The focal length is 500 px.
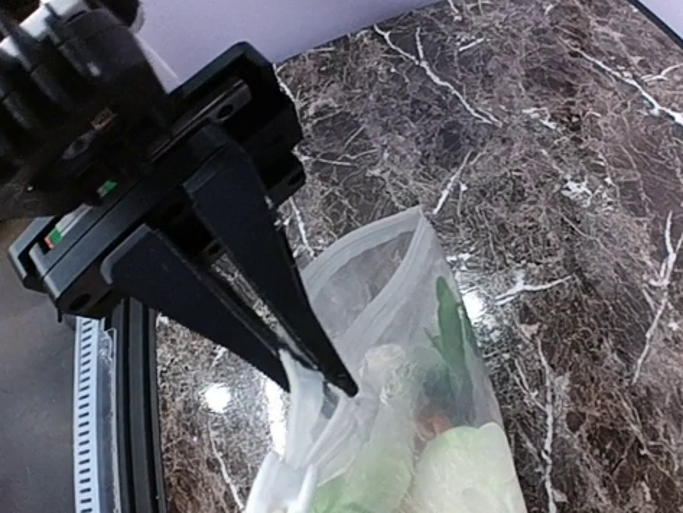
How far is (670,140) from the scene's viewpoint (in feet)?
1.389

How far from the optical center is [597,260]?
1.284ft

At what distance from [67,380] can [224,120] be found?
20.11 inches

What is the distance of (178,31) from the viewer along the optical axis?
2.172ft

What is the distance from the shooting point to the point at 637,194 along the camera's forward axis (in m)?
0.409

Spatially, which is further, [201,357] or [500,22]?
[500,22]

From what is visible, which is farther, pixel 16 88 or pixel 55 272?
pixel 55 272

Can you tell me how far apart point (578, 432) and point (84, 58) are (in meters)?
0.380

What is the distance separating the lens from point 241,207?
13.4cm

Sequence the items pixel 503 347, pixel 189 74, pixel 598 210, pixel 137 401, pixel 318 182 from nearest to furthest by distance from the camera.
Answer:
pixel 503 347 → pixel 598 210 → pixel 137 401 → pixel 318 182 → pixel 189 74

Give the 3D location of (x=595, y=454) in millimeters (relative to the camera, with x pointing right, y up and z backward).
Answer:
(190, -146, -315)

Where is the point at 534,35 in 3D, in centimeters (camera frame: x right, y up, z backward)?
(24.5, 28.7, -56.2)

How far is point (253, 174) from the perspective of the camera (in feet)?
0.440

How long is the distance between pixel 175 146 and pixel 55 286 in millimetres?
53

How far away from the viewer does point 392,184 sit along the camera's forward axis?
19.99 inches

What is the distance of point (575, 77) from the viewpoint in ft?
1.657

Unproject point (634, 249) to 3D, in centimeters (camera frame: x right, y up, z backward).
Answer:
(25.8, 1.0, -38.4)

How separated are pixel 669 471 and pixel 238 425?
365 millimetres

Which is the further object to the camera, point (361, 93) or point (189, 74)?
point (189, 74)

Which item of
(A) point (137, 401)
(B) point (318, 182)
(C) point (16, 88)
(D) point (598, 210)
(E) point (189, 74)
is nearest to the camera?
(C) point (16, 88)

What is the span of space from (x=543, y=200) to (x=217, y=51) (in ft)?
1.757

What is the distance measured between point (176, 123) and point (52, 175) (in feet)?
0.219

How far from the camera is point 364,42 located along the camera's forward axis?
2.163 feet
